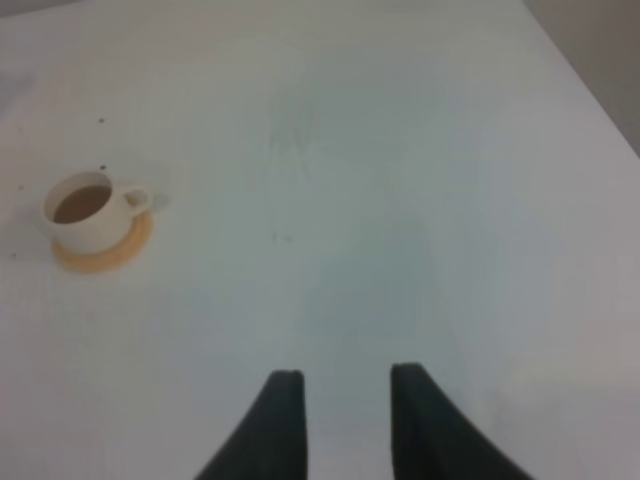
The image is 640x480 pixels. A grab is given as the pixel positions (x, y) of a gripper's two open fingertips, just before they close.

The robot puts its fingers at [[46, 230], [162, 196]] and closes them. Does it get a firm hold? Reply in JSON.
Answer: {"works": true}

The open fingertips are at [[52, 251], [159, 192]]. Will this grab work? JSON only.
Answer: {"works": true}

